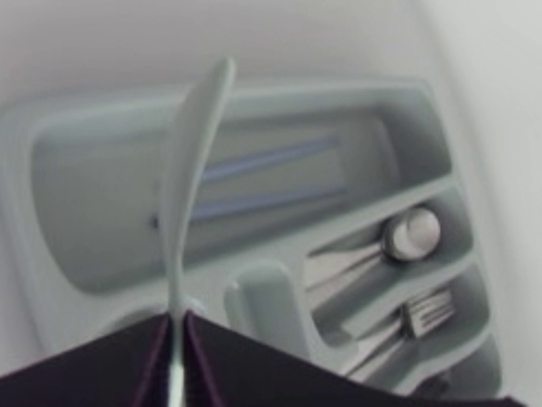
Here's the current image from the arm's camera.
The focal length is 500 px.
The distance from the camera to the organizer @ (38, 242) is 6.7 inches.
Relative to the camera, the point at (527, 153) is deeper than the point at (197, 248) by 14.3 inches.
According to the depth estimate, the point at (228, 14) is 13.3 inches from the camera.
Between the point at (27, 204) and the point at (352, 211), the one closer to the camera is the point at (27, 204).
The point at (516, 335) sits 27.1 inches from the camera.
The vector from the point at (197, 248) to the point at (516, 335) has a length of 24.6 inches.
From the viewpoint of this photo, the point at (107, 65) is 9.9 inches away.
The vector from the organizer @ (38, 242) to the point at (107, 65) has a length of 4.7 inches.
